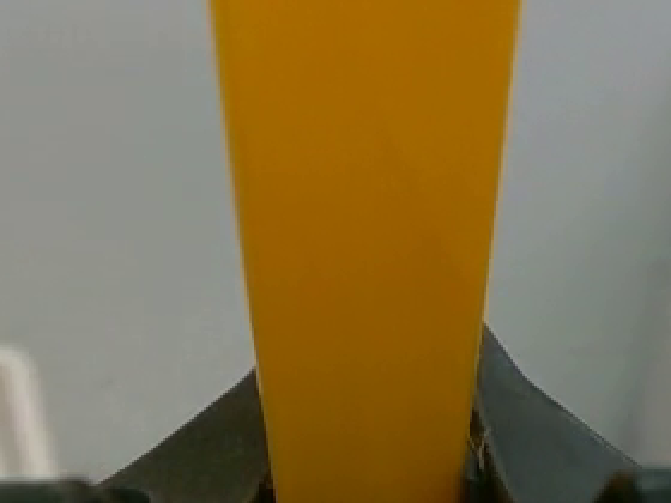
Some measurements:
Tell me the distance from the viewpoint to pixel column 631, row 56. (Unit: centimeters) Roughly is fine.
75 centimetres or so.

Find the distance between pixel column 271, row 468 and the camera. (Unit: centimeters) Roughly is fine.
9 centimetres or so.

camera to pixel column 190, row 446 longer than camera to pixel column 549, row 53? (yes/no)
No

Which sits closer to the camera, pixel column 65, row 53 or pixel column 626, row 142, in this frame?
Pixel column 65, row 53 is nearer.

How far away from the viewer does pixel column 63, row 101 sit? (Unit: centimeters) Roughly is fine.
Roughly 68 centimetres from the viewpoint.

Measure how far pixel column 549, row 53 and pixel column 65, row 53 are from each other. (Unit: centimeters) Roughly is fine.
It comes to 37 centimetres.

